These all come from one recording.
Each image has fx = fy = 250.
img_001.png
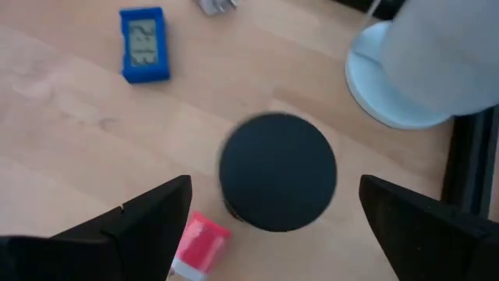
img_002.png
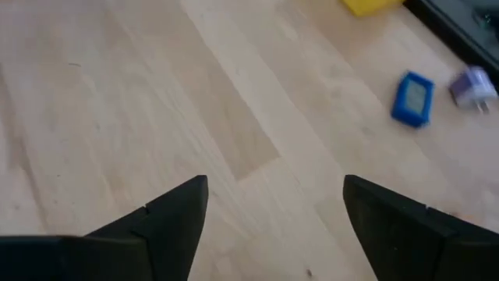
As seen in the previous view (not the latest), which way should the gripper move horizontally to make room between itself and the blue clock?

right

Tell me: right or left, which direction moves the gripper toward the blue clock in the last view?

right

